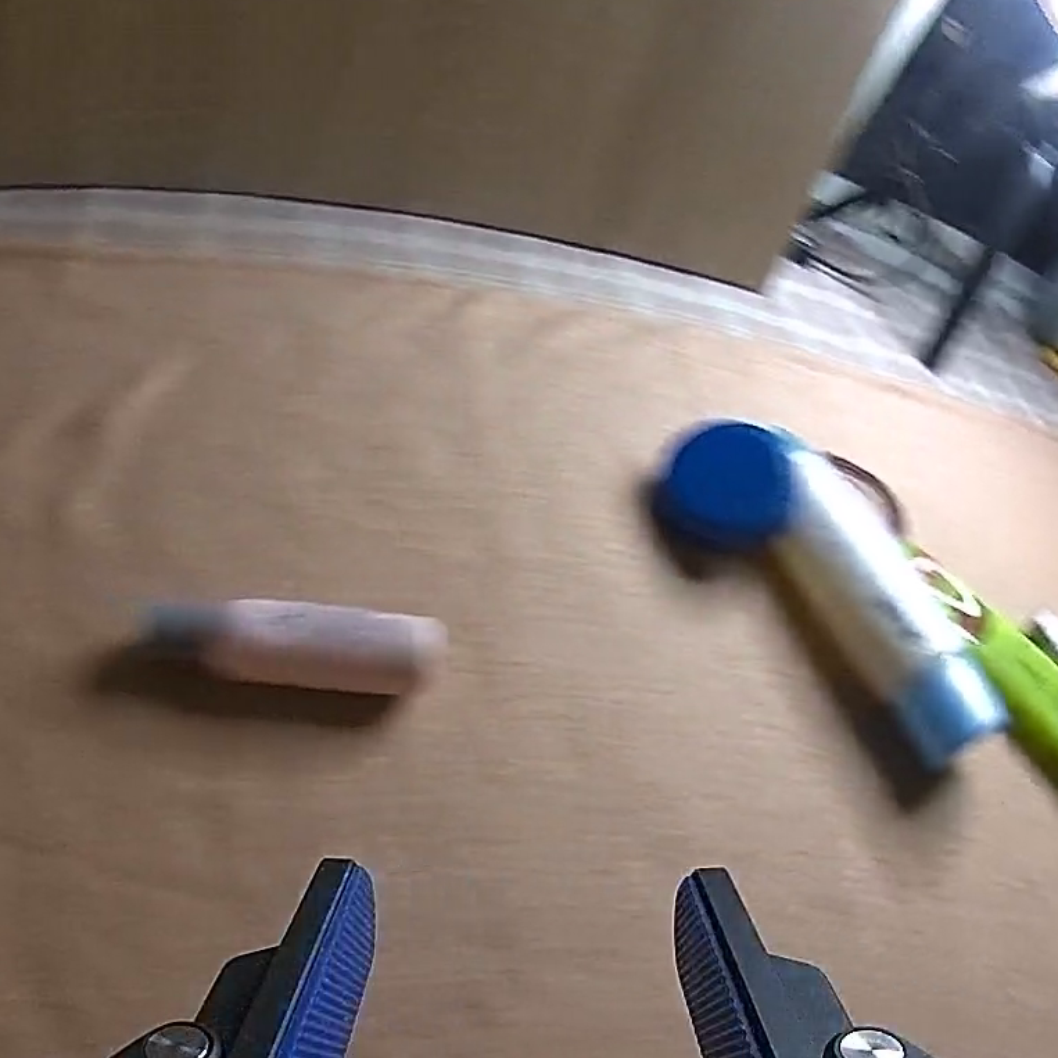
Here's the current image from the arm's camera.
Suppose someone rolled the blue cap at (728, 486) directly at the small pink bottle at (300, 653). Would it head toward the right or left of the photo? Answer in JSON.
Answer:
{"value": "left"}
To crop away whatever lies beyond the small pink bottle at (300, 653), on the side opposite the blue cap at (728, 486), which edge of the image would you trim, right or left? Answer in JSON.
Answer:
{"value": "left"}
